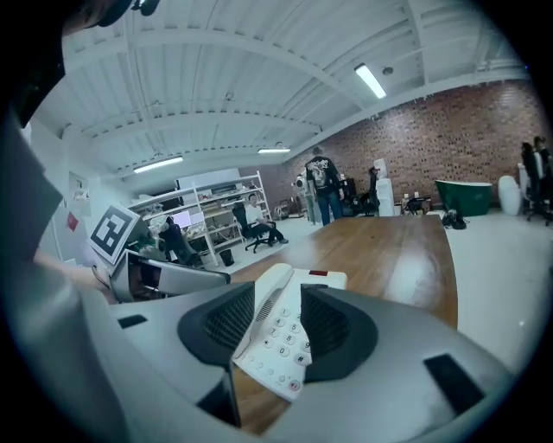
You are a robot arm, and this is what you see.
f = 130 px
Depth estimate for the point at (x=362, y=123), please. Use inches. About 98.3 inches.
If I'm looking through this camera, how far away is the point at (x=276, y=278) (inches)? About 9.5 inches.
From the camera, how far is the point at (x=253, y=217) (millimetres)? About 2695 millimetres.
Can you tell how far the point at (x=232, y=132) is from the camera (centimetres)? About 287.9 centimetres.
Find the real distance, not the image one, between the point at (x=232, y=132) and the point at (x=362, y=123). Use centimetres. About 334.3 centimetres.
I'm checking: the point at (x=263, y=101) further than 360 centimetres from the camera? No.
